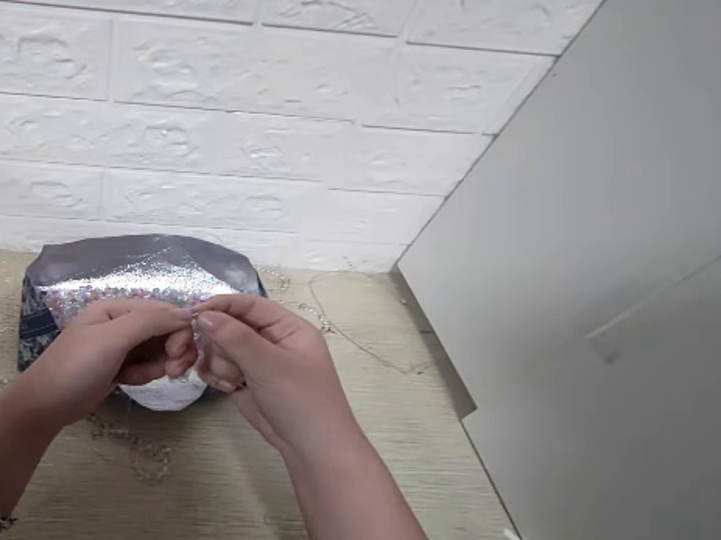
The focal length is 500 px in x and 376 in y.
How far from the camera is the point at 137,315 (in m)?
0.213

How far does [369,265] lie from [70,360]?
420mm

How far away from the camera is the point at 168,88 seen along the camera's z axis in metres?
0.350

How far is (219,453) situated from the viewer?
332 mm

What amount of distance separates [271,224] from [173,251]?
0.104 meters

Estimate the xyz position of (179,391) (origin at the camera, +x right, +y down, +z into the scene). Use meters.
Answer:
(-0.110, 0.107, 0.310)

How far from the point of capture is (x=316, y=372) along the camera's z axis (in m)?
0.249

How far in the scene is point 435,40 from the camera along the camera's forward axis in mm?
394

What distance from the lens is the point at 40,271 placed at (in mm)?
394

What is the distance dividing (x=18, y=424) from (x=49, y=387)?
27 millimetres

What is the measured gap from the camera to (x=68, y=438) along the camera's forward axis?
0.952ft

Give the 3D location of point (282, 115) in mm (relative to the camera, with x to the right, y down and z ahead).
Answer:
(-58, -161, 402)

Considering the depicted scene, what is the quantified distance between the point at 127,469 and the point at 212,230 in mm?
295

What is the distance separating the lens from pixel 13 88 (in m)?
0.305

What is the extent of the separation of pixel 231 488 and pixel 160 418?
74mm

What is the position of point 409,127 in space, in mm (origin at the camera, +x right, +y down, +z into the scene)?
(35, -152, 452)

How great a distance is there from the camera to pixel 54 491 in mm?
260

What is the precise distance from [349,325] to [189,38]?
34.4cm
